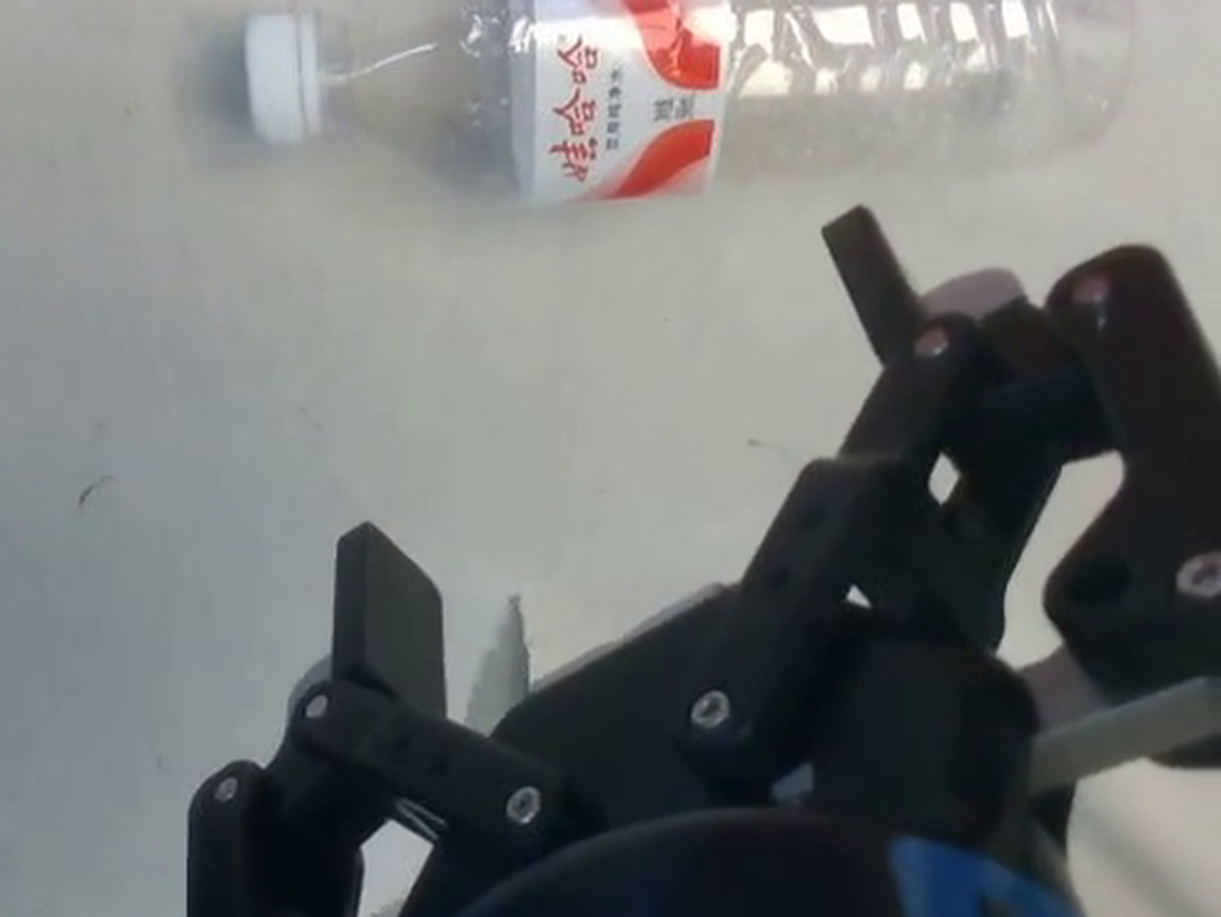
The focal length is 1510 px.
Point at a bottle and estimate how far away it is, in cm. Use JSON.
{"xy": [554, 100], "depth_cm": 38.4}
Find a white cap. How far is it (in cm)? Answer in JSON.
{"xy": [277, 110], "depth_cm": 39.5}
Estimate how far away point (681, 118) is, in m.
0.39
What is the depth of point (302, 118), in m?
0.40
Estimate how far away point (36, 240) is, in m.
0.46
